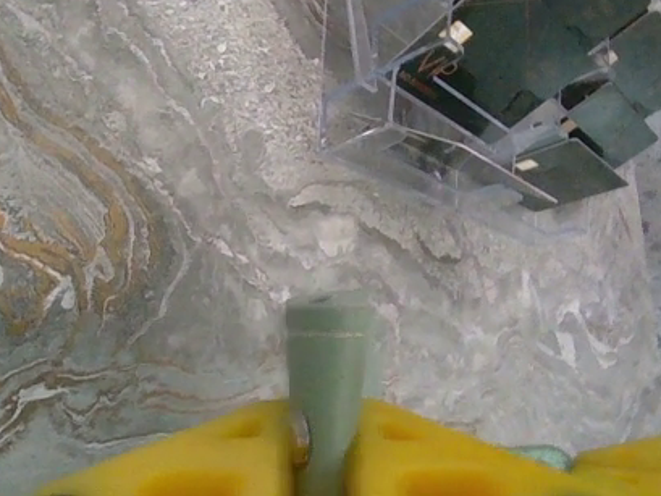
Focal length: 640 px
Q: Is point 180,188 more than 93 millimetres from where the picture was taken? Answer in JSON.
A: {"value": true}
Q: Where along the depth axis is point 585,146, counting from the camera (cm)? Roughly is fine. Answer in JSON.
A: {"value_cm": 29}
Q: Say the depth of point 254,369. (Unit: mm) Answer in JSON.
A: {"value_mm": 197}
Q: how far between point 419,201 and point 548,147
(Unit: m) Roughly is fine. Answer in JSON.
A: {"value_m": 0.07}
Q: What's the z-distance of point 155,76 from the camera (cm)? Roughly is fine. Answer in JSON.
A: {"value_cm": 17}
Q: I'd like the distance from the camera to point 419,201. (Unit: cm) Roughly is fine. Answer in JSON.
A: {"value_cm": 28}
